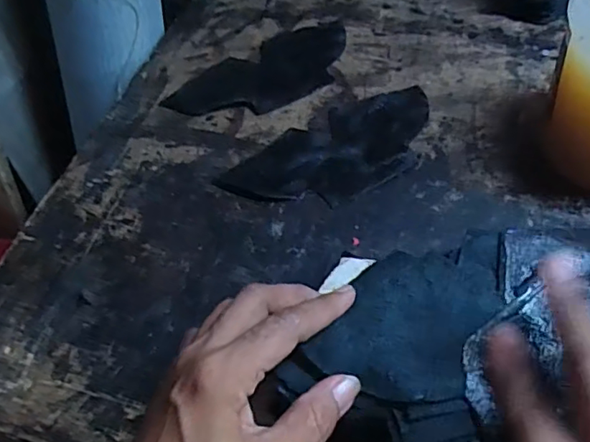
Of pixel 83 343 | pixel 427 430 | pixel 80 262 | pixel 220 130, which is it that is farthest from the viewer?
pixel 220 130

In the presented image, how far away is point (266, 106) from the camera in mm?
499

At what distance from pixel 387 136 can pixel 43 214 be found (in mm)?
278

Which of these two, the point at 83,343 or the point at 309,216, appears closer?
the point at 83,343

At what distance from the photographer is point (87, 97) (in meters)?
0.589

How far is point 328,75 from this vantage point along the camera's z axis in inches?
20.44

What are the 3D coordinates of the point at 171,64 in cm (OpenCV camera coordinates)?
(-12.1, -15.2, 54.9)

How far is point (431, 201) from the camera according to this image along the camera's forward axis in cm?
41.8

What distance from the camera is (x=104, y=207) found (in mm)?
435

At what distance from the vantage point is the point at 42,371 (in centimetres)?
35.1

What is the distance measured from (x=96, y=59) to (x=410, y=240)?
36.9 cm

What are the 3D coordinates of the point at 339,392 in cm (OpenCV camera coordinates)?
(2.0, 7.8, 25.6)

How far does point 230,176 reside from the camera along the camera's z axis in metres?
0.447

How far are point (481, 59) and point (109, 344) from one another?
1.327 feet

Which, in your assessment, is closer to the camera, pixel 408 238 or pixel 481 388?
pixel 481 388

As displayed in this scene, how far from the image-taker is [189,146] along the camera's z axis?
0.475 metres

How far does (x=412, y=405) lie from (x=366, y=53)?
14.75 inches

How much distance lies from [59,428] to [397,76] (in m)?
0.392

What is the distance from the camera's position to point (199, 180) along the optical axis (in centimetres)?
44.8

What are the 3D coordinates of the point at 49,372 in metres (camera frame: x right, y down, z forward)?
(-0.153, 0.094, 0.350)

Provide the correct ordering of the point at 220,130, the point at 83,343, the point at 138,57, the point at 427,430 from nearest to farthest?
the point at 427,430, the point at 83,343, the point at 220,130, the point at 138,57

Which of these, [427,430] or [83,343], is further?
[83,343]

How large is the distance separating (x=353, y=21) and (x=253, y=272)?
1.027 feet
